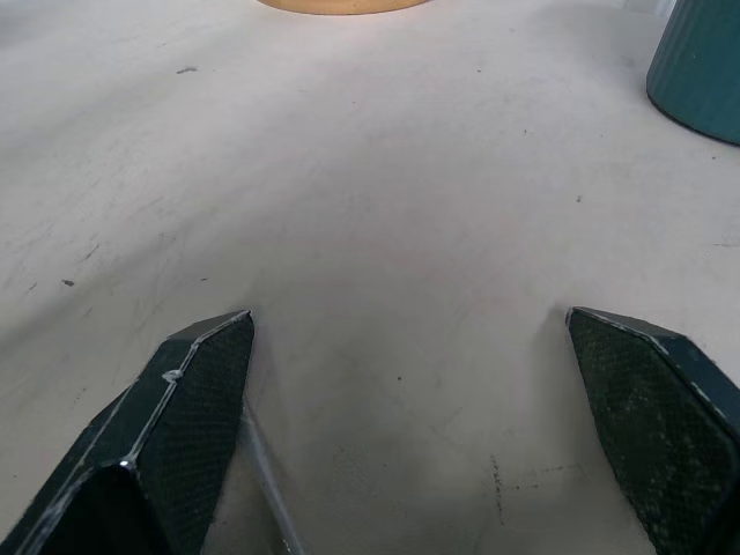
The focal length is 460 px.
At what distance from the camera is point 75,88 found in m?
0.193

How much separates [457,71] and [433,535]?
175mm

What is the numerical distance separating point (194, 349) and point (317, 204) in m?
0.070

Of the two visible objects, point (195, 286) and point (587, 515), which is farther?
point (195, 286)

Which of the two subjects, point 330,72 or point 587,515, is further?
point 330,72

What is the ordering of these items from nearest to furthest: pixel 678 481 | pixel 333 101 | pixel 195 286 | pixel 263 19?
pixel 678 481 < pixel 195 286 < pixel 333 101 < pixel 263 19

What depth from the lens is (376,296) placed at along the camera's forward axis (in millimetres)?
112

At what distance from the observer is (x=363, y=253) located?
4.77 inches

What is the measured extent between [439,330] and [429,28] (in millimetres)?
180

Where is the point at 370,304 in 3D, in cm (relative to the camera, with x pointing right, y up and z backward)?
(0.2, -0.7, -11.1)

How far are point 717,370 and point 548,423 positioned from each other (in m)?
0.032

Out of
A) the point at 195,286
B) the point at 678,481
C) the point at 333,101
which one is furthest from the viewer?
the point at 333,101

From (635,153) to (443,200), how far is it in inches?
2.71

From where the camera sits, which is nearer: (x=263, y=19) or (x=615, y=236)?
(x=615, y=236)

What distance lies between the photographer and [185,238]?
0.129 meters

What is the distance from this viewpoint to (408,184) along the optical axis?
139mm

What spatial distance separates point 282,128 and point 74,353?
3.91 inches

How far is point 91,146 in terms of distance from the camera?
160 millimetres

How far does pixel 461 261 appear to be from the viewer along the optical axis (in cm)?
11.8

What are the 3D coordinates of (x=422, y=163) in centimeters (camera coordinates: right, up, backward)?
(1.9, 3.6, -14.5)

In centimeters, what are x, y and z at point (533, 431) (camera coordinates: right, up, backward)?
(3.3, -3.0, -8.9)

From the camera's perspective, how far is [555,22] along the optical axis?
0.724 feet

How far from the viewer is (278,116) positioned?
6.64 inches
